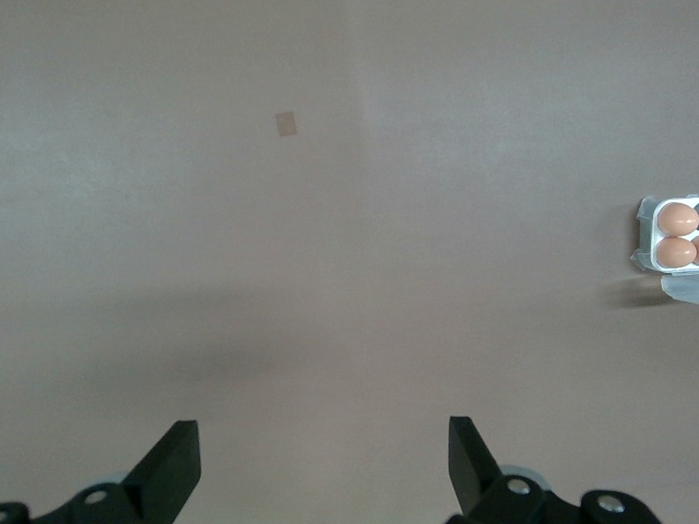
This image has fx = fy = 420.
**Question:** Tell me whether pixel (63, 171) is closer to the camera than pixel (627, 466).
**Answer:** yes

**Question:** How far apart are pixel (63, 171) and pixel (144, 245) in real space, point to point? (Unit: cm)
**Answer:** 14.0

**Question:** How far away from the viewer does pixel (144, 245) sit? (Unit: cm)
**Answer:** 57.2

**Question:** How far does the camera sit from pixel (139, 414)? (Unit: cm)
**Answer:** 60.9

